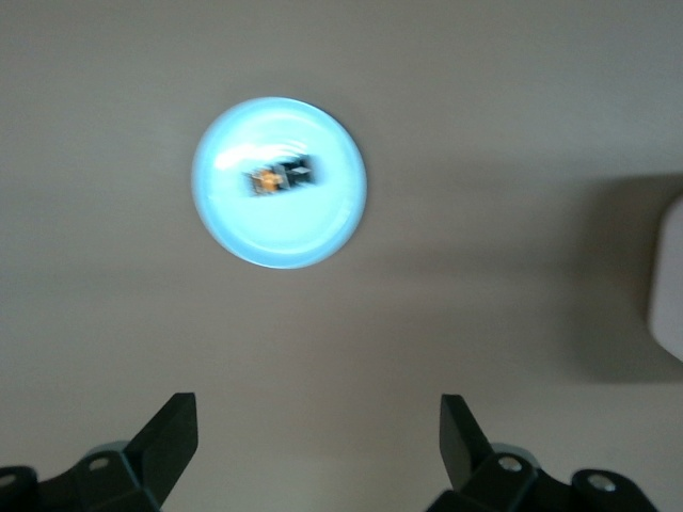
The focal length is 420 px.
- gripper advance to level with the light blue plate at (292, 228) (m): 0.32
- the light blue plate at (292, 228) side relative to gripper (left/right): left
